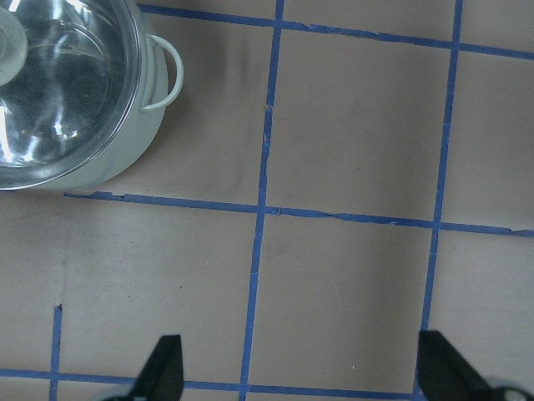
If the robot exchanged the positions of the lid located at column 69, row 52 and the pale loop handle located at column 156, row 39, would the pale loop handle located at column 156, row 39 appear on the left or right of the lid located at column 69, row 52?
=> Left
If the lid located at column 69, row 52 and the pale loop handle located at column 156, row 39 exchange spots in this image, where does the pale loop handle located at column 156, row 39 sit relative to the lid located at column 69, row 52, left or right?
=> Left
